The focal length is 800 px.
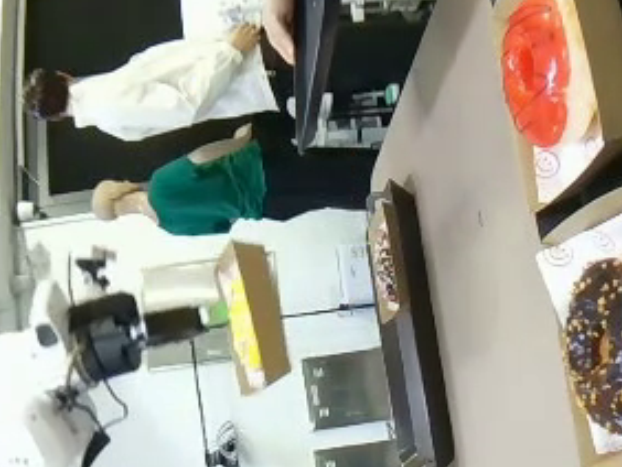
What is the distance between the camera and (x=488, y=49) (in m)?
0.64

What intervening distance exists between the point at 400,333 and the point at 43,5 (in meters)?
4.21

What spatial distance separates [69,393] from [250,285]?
0.26m

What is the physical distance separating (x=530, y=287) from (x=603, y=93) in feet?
0.85

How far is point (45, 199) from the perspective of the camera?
454.2 cm

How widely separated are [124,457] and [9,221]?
1.47 m

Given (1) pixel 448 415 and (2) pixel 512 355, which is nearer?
(2) pixel 512 355

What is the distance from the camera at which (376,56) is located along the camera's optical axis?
2561 mm

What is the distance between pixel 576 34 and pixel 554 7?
35 mm

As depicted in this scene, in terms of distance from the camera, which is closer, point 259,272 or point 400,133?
point 259,272

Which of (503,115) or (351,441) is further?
(351,441)

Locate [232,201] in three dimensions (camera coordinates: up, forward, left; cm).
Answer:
(12.7, 309.6, 30.3)

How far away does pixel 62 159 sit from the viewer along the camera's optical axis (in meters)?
4.60

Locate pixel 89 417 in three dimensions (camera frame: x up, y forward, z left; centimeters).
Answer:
(-20.4, 88.1, 25.8)

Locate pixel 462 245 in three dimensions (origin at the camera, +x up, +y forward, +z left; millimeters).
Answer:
(-11, 789, -150)

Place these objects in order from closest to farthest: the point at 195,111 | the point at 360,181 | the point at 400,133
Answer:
the point at 400,133 → the point at 195,111 → the point at 360,181

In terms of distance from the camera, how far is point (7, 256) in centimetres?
442.8

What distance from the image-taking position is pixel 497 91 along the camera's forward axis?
62.9cm

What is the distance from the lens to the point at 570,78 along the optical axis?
0.40 m

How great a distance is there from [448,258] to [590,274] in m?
0.46

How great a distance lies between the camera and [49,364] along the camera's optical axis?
81.8cm

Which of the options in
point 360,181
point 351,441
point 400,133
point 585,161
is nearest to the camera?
point 585,161

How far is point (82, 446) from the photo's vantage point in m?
0.87
